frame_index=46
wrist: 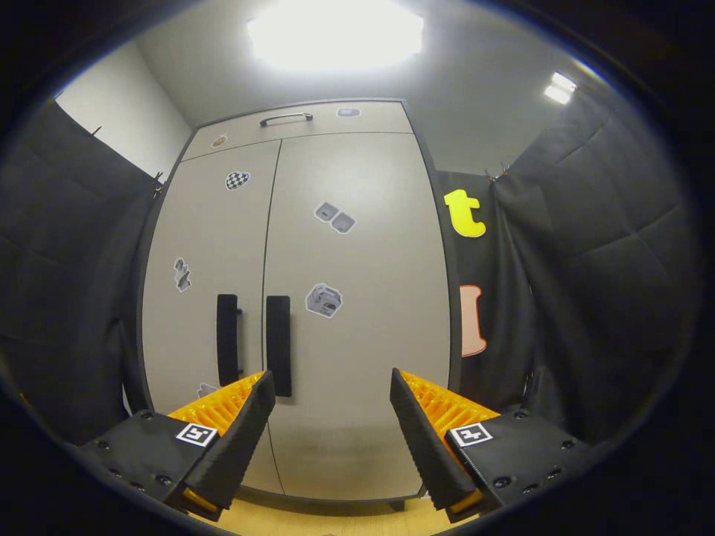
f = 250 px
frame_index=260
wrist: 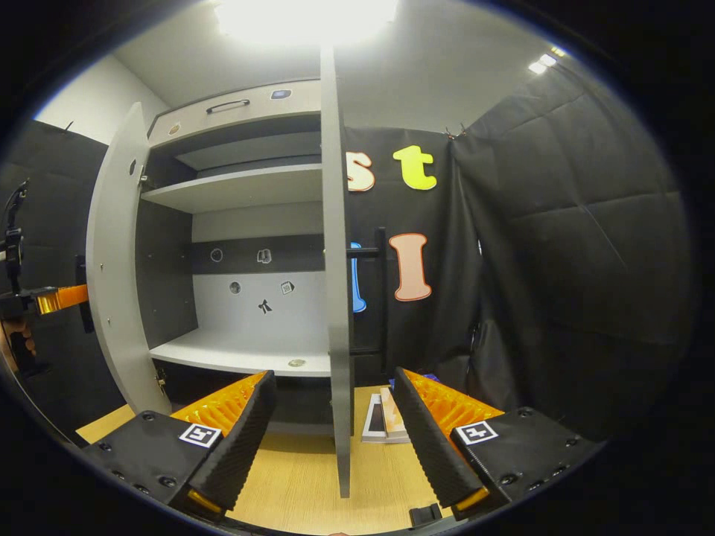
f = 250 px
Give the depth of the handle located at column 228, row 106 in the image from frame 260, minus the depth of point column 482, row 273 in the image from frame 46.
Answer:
-557mm.
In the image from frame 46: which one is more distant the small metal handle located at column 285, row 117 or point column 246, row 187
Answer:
The small metal handle located at column 285, row 117.
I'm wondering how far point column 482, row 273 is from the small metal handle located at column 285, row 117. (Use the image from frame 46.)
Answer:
968mm.
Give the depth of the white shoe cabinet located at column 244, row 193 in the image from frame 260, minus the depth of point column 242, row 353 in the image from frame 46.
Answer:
254mm.
